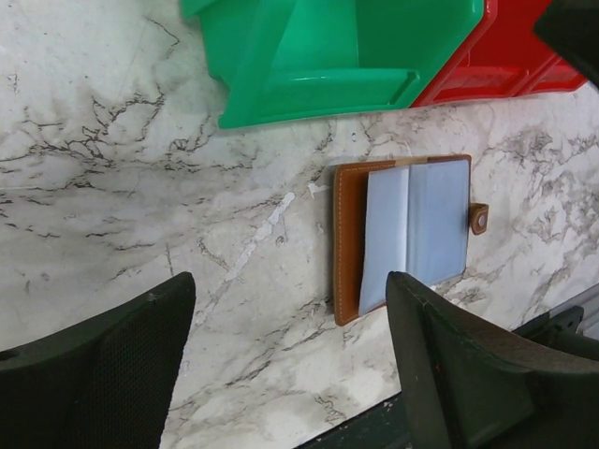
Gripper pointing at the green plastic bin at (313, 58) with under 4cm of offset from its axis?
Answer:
yep
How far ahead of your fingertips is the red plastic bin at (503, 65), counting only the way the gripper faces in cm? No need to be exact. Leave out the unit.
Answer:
19
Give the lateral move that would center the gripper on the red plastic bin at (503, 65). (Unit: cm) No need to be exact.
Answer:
15 to the right
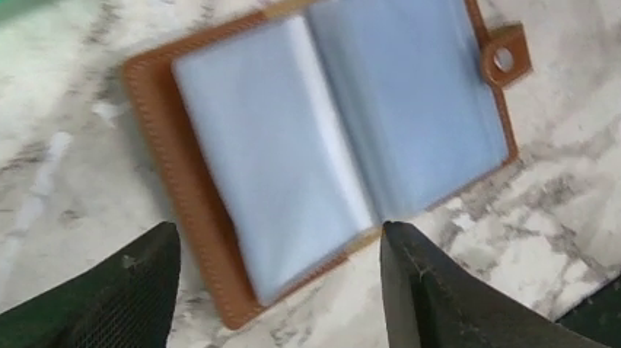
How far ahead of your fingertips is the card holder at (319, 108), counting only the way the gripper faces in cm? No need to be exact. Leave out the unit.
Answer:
9
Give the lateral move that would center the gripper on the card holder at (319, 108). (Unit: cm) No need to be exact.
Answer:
1 to the right
